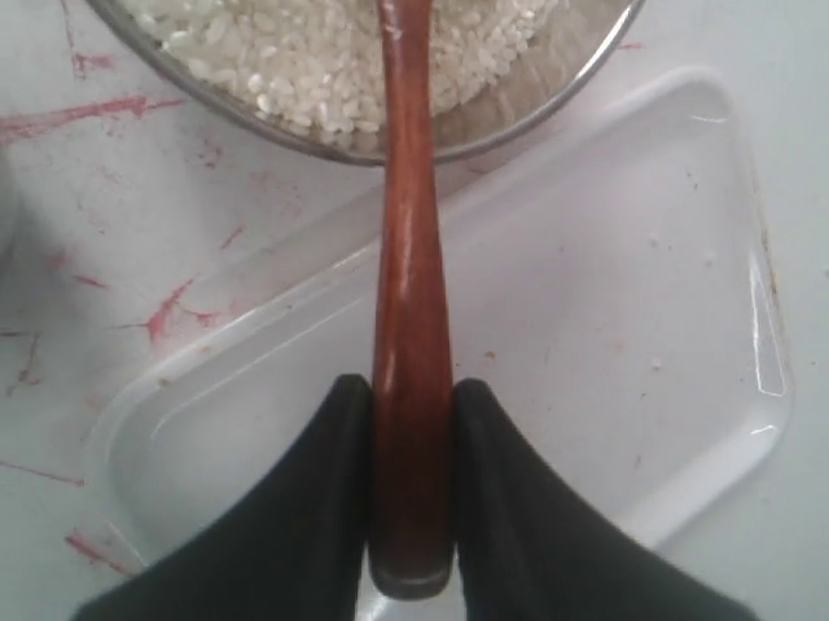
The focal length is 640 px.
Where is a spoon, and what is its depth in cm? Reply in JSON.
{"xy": [408, 233], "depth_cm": 11.2}
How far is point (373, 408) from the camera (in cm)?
11.1
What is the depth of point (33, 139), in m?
0.174
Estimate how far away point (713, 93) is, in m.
0.270
